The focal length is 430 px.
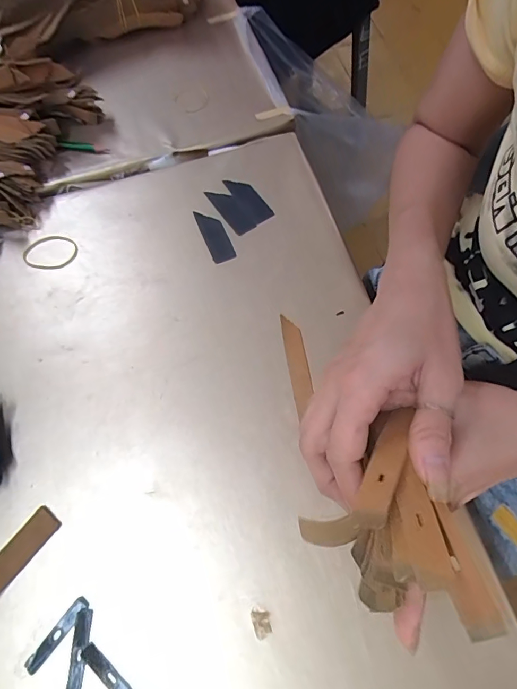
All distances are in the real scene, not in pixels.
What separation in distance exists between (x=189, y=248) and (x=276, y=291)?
99 millimetres

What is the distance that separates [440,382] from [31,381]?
0.331 metres

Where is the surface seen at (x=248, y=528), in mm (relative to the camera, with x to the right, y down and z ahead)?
(-7, 140, 323)

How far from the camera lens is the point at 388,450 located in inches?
9.12

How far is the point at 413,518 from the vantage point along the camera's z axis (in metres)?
0.203

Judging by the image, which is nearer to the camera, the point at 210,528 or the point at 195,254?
the point at 210,528

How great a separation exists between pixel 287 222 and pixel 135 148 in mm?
192

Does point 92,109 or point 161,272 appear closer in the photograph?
point 161,272

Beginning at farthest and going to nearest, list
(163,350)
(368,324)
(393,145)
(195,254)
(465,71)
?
1. (393,145)
2. (195,254)
3. (163,350)
4. (465,71)
5. (368,324)

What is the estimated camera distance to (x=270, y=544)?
0.320m

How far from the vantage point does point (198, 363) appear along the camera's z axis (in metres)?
0.375

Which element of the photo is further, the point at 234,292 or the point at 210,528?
the point at 234,292

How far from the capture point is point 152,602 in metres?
0.310

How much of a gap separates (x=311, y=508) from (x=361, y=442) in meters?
0.127

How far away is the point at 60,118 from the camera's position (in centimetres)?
47.2

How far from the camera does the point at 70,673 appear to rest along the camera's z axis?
0.954 feet

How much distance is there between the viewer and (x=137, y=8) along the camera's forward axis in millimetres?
511

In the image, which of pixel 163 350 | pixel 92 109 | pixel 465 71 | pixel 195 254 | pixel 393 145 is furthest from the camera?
pixel 393 145

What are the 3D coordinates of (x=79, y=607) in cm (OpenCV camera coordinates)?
(-12.8, 18.9, 30.6)

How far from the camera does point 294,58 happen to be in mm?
682

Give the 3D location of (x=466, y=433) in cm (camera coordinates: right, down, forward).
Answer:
(11.3, 4.9, 23.3)

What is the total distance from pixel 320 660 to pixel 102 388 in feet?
0.864

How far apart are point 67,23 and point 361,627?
2.174 feet
